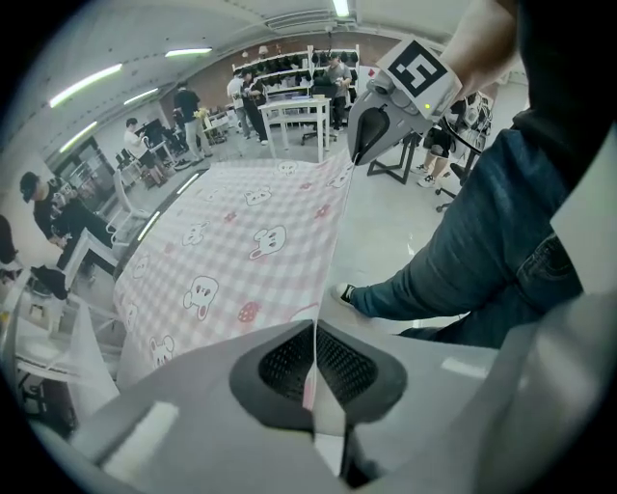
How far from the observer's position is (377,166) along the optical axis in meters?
1.657

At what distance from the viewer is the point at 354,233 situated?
1129 mm

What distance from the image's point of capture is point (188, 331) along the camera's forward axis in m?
0.206

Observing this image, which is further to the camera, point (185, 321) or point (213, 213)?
point (213, 213)

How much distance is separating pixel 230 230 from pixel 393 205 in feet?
4.765

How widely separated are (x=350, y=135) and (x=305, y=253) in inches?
8.99

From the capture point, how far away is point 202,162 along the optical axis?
2.291m

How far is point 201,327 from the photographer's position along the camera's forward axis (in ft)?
0.693

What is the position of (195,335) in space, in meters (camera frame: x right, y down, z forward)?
(-0.210, 0.164, 0.202)

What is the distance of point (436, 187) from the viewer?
57.60 inches

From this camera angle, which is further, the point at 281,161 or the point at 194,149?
the point at 194,149

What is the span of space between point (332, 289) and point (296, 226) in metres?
0.673

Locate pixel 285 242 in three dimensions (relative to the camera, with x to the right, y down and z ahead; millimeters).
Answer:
(-49, -8, 305)

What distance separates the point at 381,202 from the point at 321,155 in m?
1.014

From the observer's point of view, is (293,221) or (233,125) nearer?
(293,221)

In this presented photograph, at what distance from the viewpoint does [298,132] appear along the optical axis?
8.925 ft

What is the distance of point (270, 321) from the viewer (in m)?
0.219
